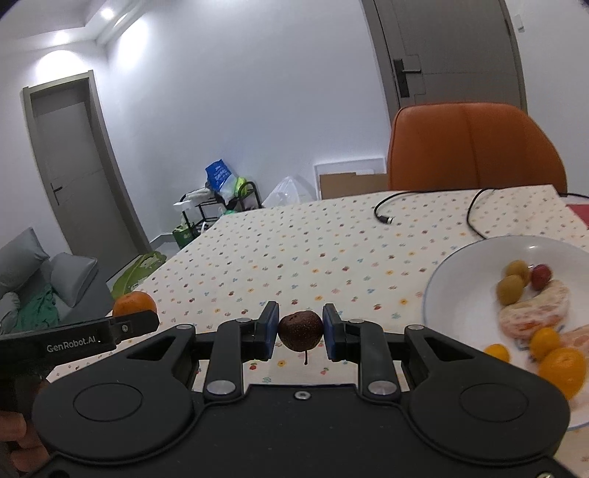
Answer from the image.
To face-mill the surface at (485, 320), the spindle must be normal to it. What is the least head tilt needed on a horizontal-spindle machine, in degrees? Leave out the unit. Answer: 85
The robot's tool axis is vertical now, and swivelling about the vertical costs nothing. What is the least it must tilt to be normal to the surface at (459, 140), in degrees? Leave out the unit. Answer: 69
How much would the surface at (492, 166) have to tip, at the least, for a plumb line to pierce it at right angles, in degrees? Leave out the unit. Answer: 72
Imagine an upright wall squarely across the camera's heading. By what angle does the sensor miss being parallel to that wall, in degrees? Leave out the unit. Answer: 26
